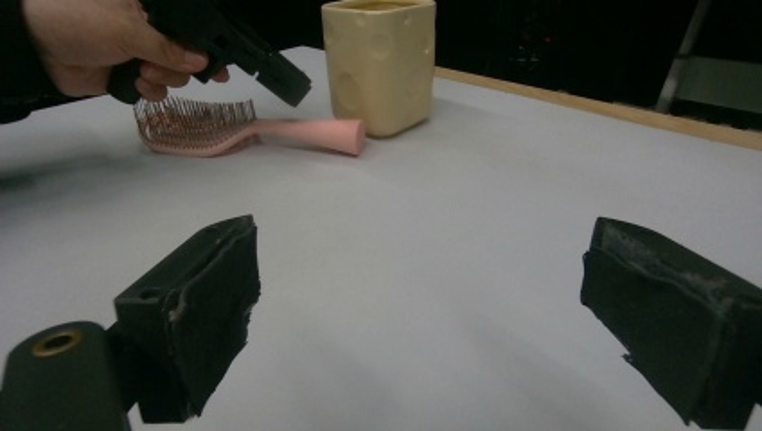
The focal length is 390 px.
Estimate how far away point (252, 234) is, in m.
0.09
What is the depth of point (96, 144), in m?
0.39
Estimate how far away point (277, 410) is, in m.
0.16
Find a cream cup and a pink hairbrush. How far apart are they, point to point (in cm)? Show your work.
Cream cup: at (378, 61), depth ≈ 32.0 cm
Pink hairbrush: at (261, 131), depth ≈ 35.4 cm
Offset across the image ≈ 11.7 cm
Depth offset = 35.4 − 32.0 = 3.4 cm
Straight-line distance = √(offset across the image² + depth offset²) = √(11.7² + 3.4²) = 12.2 cm
